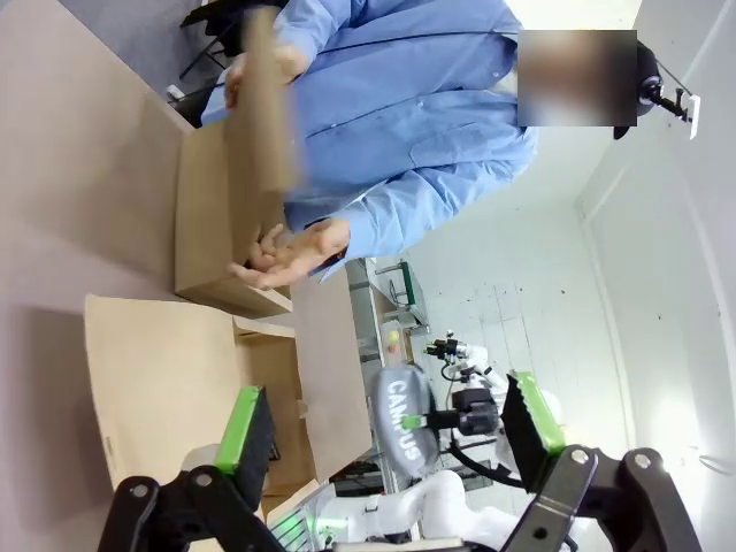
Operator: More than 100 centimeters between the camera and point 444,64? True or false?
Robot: false
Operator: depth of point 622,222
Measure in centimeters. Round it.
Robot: 288 centimeters
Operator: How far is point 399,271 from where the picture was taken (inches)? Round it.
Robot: 96 inches
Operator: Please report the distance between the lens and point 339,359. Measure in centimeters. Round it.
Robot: 108 centimeters
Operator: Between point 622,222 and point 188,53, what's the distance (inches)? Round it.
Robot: 128 inches
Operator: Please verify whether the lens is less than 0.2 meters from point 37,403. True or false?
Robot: false
